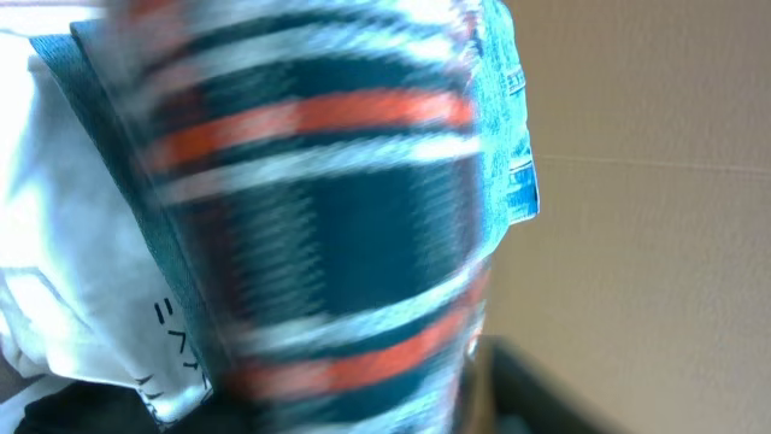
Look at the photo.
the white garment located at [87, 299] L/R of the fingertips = Left.
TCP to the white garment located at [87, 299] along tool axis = 0.050 m.
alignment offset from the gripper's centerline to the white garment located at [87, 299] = Left 0.116 m, down 0.023 m.
